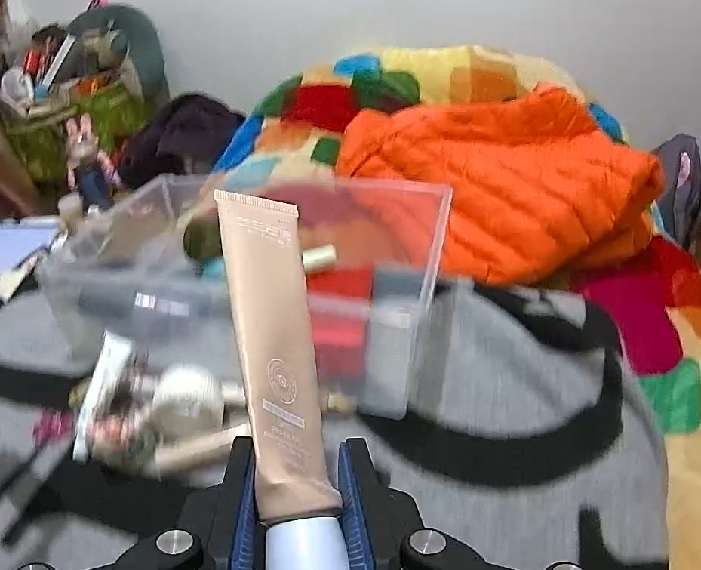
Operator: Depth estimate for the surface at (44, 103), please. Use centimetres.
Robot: About 149.7 centimetres.
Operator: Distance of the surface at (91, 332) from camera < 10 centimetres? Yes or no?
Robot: No.
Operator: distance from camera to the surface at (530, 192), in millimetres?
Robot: About 516 millimetres.
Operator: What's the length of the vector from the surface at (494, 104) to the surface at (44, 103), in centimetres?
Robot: About 173.7 centimetres.
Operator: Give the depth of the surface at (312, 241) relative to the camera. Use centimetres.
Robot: About 37.9 centimetres.
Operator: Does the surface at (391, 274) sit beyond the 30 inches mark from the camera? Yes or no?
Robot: No.
